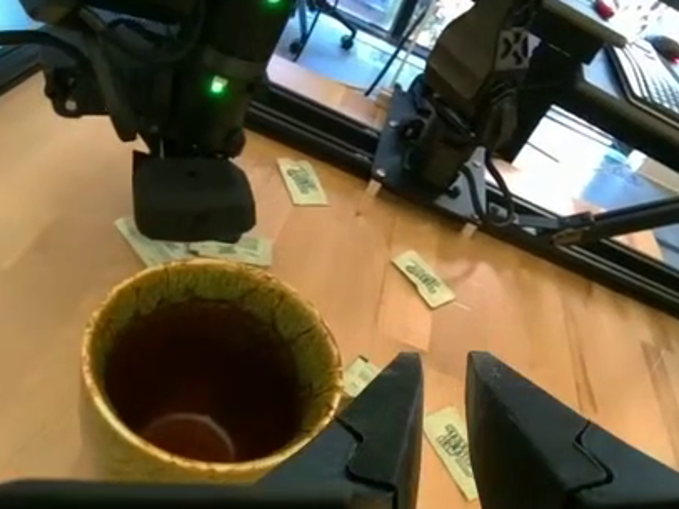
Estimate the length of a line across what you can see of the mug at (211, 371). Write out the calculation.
Actual size ≈ 9.9 cm
Edges: (81, 367), (340, 375)
Apparent size = √((340 − 81)² + (375 − 367)²) = 259 px
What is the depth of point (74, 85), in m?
0.29
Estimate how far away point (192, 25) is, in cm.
27.2
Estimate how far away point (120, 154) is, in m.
0.43
